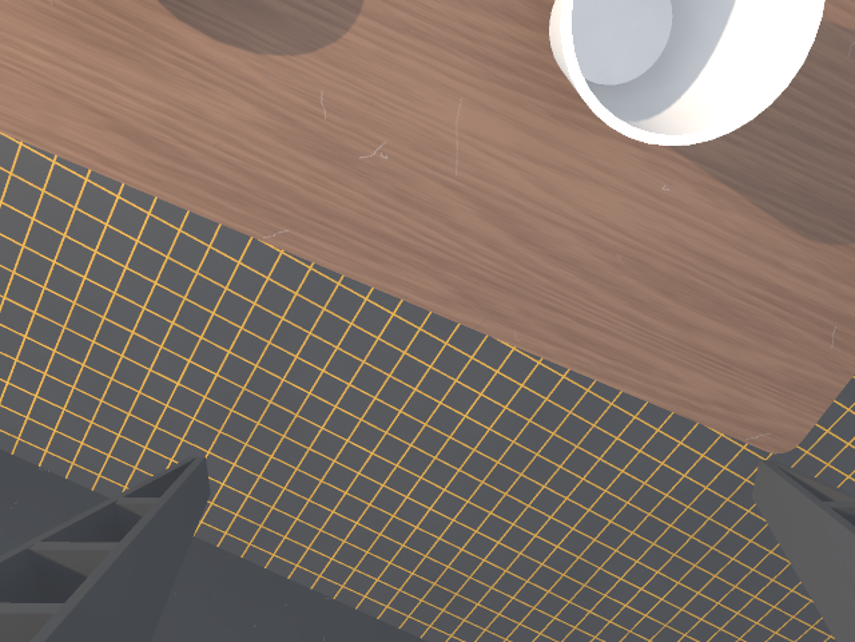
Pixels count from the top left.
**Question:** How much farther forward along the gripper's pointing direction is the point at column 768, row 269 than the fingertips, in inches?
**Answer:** Approx. 6.9 in

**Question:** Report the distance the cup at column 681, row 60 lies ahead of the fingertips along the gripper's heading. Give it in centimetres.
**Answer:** Approx. 15.0 cm

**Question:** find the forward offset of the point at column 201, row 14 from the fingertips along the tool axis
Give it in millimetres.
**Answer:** Approx. 174 mm

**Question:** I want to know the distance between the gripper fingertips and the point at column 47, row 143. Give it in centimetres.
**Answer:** Approx. 25.0 cm

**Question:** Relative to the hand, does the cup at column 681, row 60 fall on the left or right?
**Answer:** Right

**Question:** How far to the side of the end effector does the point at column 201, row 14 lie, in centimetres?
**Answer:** Left 9.9 cm

